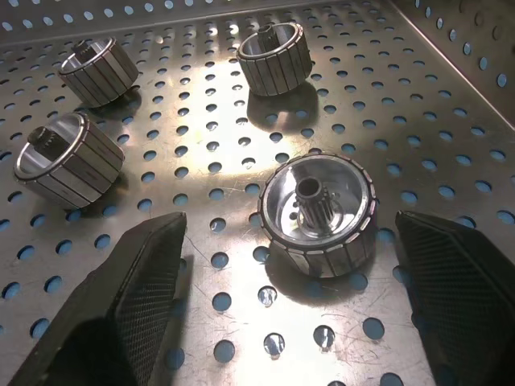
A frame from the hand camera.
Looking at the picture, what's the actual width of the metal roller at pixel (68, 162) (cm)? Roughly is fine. I'd estimate 3 cm.
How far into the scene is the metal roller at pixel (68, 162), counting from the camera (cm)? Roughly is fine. 12 cm.
